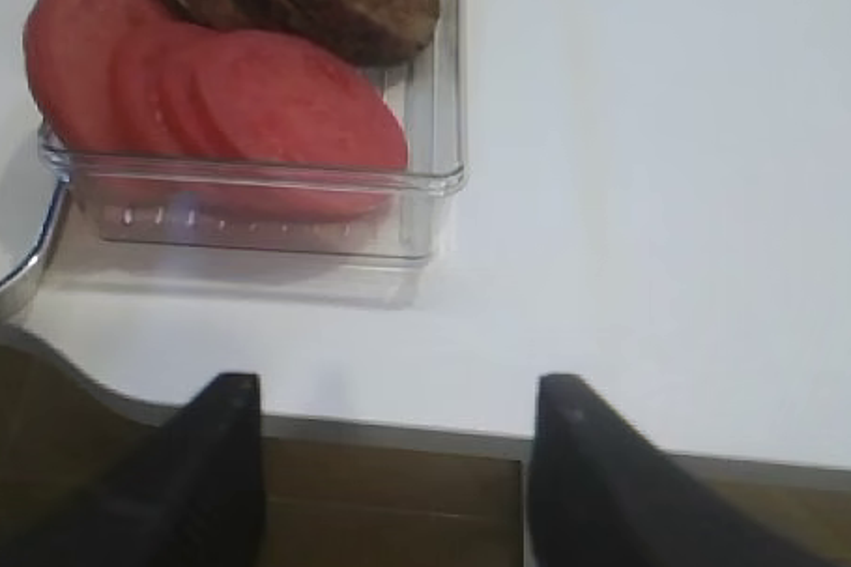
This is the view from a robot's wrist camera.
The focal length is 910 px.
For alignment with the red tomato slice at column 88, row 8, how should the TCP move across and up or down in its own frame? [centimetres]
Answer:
It's 10.2 cm to the left and 3.1 cm up.
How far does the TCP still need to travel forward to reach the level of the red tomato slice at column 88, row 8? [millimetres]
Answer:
208 mm from the fingertips.
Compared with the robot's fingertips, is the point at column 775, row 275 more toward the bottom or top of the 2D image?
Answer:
The point at column 775, row 275 is closer to the top edge than the robot's fingertips.
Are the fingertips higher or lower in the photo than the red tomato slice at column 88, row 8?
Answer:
The fingertips are lower in the photo.
